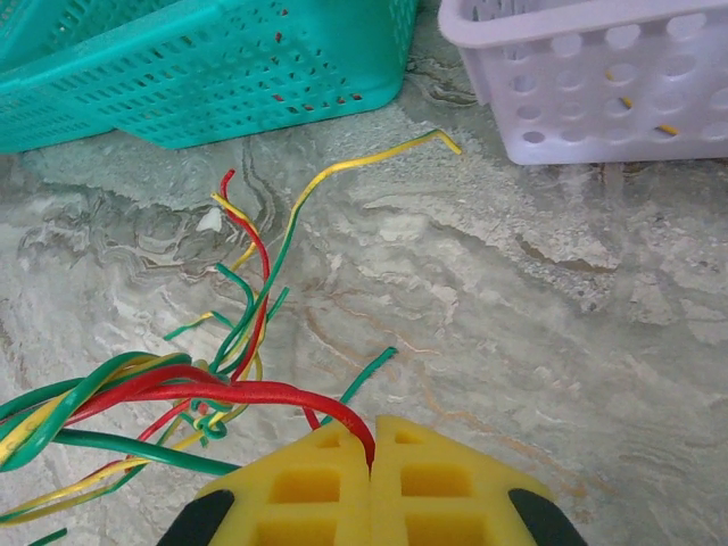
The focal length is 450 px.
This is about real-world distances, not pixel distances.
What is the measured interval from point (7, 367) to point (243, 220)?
0.690 feet

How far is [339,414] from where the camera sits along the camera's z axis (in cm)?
8.3

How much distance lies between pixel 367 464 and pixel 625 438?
11.2 centimetres

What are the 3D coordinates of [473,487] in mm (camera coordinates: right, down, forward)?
(16, 31, 65)

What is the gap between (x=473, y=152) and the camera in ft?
0.710

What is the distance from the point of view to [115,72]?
0.745 ft

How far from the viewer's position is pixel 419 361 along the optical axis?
0.184 m

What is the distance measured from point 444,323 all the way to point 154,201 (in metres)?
0.239

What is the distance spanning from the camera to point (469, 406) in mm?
168

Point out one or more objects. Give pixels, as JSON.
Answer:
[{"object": "red cable", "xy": [263, 394]}]

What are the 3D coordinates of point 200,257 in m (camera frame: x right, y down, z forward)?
(-0.101, -0.010, 0.271)

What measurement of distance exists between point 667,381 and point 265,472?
0.137m

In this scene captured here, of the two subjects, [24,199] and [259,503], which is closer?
[259,503]

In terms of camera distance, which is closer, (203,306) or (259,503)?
(259,503)

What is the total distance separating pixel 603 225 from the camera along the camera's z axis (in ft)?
0.574

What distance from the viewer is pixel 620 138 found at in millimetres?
165

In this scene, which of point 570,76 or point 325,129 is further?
point 325,129

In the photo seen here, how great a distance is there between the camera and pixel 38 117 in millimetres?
370
